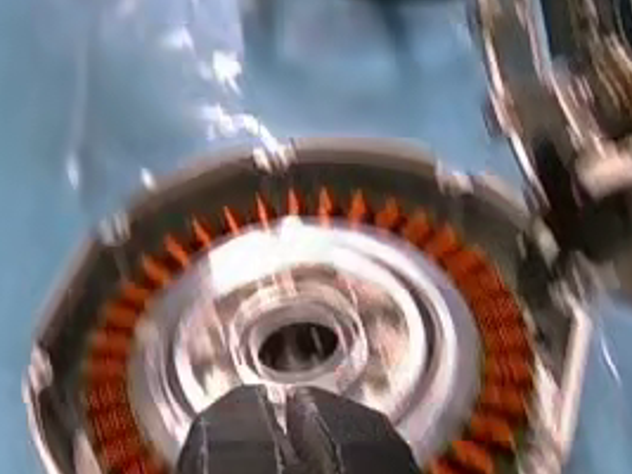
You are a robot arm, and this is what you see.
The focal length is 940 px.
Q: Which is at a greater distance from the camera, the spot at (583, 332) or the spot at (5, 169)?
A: spot at (5, 169)
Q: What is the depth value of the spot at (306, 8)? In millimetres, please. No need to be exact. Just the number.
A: 266
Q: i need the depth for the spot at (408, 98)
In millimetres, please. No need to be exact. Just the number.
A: 234
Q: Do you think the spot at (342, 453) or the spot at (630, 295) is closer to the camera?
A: spot at (342, 453)
